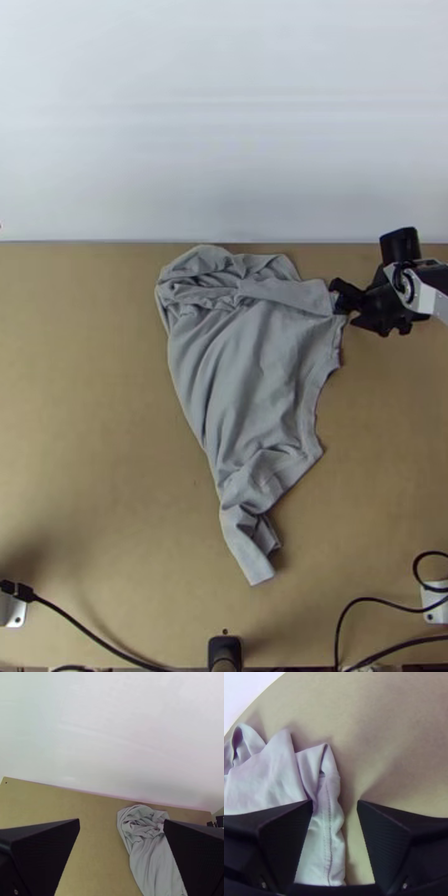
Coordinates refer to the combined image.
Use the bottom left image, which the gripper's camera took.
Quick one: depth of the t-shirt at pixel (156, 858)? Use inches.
roughly 18.5in
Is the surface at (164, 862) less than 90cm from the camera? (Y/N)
Y
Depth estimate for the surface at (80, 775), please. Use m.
roughly 0.502m
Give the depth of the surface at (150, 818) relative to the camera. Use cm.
roughly 60.6cm
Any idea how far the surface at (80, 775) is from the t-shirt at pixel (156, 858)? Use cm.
roughly 41.8cm
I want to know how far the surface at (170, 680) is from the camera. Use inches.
roughly 10.6in
